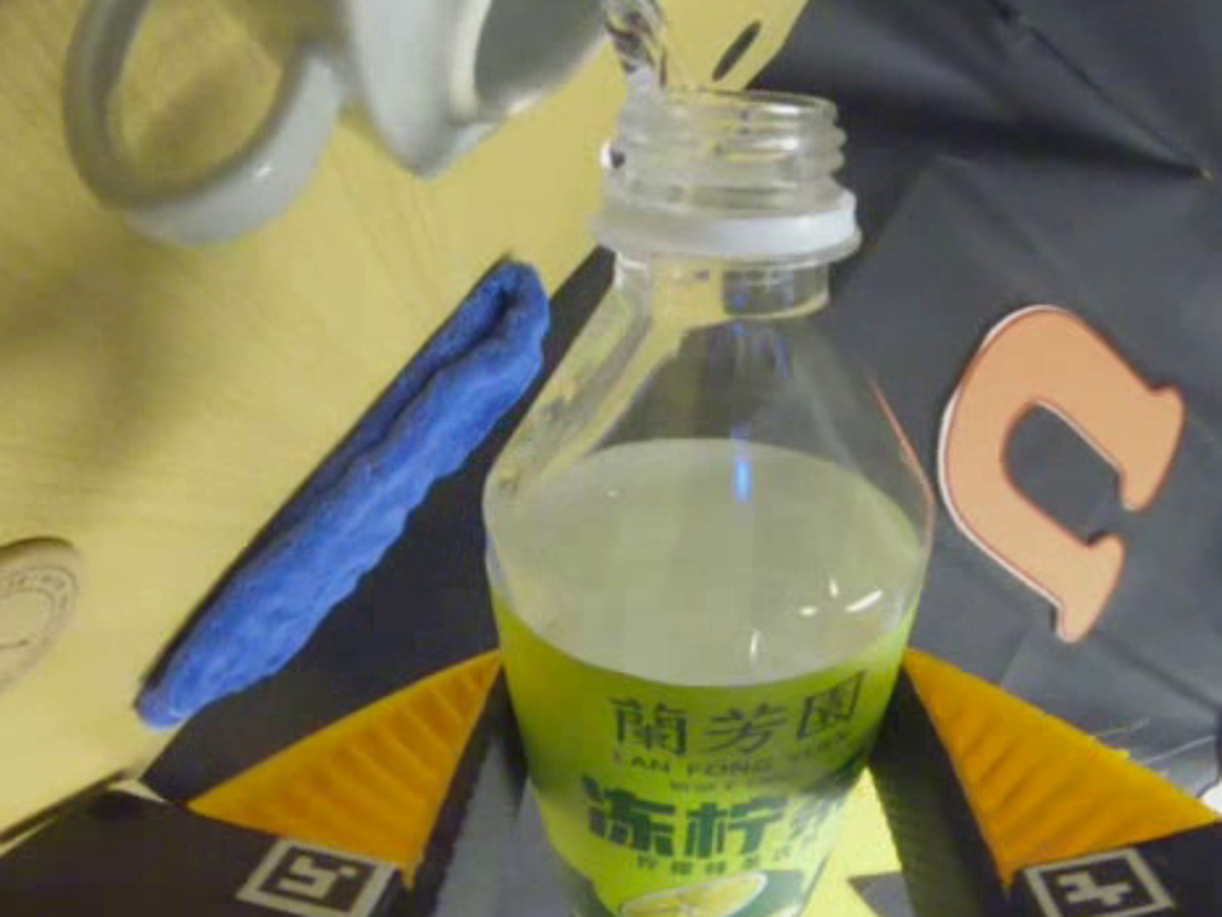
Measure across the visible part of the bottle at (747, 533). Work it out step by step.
Actual size ≈ 5.5 cm
Edges: (498, 461), (920, 584)
Size in pixels = √((920 − 498)² + (584 − 461)²) = 440 px
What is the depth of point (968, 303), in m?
0.721
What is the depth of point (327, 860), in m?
0.067
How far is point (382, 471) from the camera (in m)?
0.352
